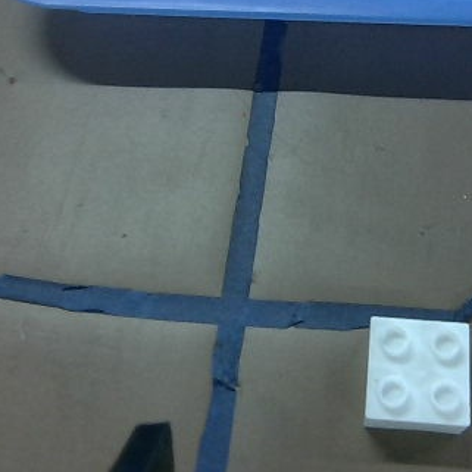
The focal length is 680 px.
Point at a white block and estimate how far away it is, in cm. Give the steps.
Position in the image: (419, 359)
Edges: (416, 428), (423, 320)
Apparent size = sqrt((423 - 416)**2 + (428 - 320)**2) = 108 px
Actual size ~ 3.3 cm
Distance = focal length * actual size / apparent size = 680 * 3.3 / 108 = 20.8 cm
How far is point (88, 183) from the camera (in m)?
0.269
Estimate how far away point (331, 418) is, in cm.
22.7
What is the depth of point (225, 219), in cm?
26.1
